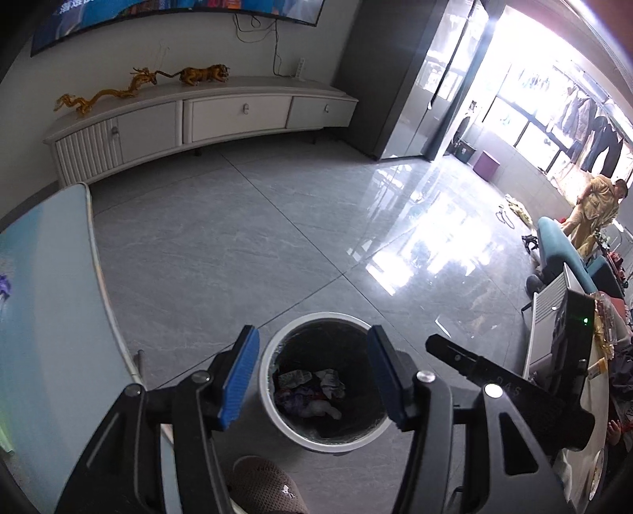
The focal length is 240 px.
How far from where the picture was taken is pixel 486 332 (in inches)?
35.00

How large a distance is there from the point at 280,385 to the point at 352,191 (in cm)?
104.4

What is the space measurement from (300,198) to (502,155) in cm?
341.1

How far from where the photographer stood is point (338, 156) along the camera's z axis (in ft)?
4.910

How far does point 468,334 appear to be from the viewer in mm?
855

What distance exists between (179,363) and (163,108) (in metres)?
0.960

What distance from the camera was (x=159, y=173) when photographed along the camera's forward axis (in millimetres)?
956

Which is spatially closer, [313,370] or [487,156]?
[313,370]

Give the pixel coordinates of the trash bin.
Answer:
[273,380]

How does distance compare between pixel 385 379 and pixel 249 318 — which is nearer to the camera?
pixel 385 379

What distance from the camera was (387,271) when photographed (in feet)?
3.109

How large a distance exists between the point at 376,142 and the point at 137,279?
64.35 inches

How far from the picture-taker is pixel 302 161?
1319 millimetres

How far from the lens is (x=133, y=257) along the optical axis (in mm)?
666

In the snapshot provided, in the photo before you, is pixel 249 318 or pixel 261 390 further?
pixel 249 318

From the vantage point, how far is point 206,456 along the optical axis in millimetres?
43

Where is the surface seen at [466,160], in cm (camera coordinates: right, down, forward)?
(219.9, -151.9, 274.3)

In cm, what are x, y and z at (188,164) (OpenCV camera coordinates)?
(-64.1, -52.2, 104.8)
